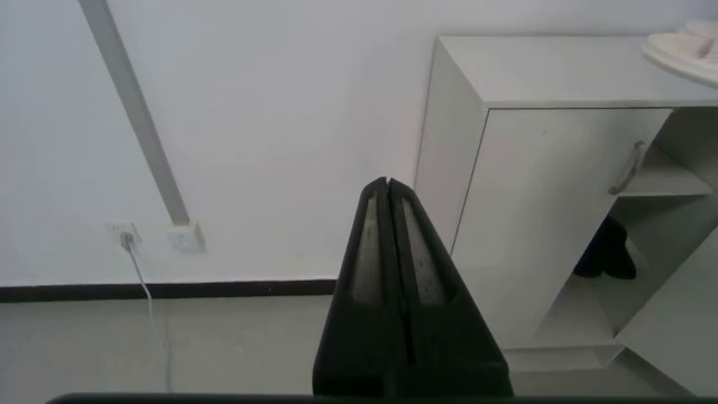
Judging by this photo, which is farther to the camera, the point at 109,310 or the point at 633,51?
the point at 109,310

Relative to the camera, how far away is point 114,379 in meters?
0.968

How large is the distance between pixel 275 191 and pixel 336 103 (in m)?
0.266

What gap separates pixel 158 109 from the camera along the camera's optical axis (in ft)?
2.366

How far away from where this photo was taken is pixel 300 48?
659 mm

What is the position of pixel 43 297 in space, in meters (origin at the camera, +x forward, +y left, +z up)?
(1.099, 0.948, -0.274)

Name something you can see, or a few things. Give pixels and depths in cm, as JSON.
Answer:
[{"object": "cabinet", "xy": [539, 192], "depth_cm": 53.6}]

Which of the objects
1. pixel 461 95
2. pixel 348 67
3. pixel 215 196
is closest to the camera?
pixel 461 95

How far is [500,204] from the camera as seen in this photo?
1.786ft

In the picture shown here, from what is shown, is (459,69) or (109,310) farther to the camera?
(109,310)

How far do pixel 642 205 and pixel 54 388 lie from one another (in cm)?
151.8

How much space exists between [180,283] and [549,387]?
3.468 feet

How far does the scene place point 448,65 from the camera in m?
0.586

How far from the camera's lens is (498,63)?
1.770 ft

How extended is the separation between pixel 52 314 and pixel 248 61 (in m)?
1.009

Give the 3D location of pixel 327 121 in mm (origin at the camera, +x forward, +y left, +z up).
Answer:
(757, 64, 175)

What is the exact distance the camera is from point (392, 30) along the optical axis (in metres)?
0.647

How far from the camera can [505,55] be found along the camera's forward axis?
56.3 cm
